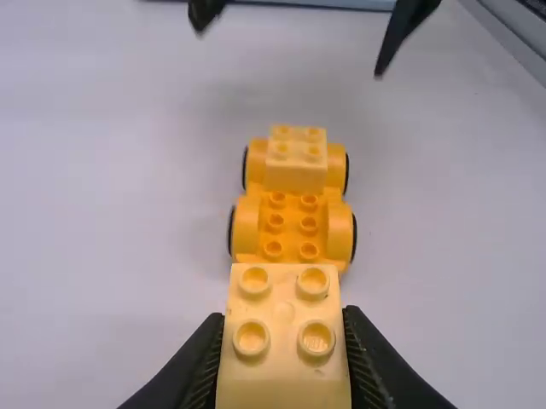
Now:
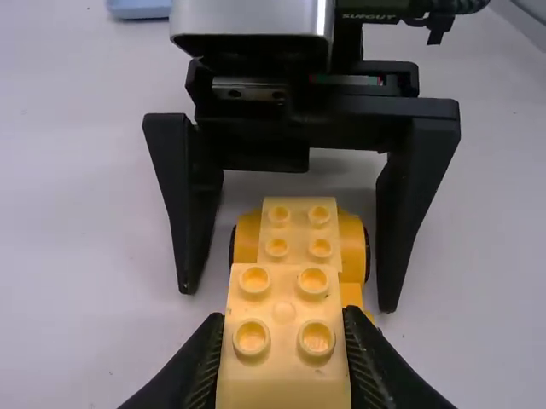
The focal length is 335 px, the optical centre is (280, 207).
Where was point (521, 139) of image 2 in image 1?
[478, 112]
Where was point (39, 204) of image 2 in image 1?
[76, 132]
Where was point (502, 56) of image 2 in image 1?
[473, 51]
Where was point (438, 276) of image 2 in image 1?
[400, 199]
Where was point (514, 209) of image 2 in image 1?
[464, 159]
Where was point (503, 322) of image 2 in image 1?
[445, 230]
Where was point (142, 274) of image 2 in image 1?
[166, 184]
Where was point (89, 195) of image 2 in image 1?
[118, 128]
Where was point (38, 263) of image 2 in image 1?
[80, 172]
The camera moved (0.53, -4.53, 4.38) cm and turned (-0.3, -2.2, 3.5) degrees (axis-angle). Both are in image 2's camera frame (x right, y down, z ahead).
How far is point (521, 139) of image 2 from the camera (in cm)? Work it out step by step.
Match in image 1: (478, 112)
Lens distortion: small
Without the rotation = (478, 112) rotated by (0.3, 2.2, -3.5) degrees = (490, 95)
Disparity in y = 95 - 139 = -44 px
Pixels from centre = 95 - 207 = -112 px
Depth = (focal length * move down - pixels from centre * move ahead) / disparity = (335 * (-4.53) - (-112) * 4.38) / (-44) = (-1517.55 - (-490.56)) / (-44) = -1026.99 / (-44) = 23.3 cm
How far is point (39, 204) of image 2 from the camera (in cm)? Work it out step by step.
Match in image 1: (76, 132)
Lens distortion: small
Without the rotation = (76, 132) rotated by (0.3, 2.2, -3.5) degrees = (89, 144)
Disparity in y = 144 - 204 = -60 px
Pixels from centre = 144 - 207 = -63 px
Depth = (focal length * move down - pixels from centre * move ahead) / disparity = (335 * (-4.53) - (-63) * 4.38) / (-60) = (-1517.55 - (-275.94)) / (-60) = -1241.61 / (-60) = 20.7 cm
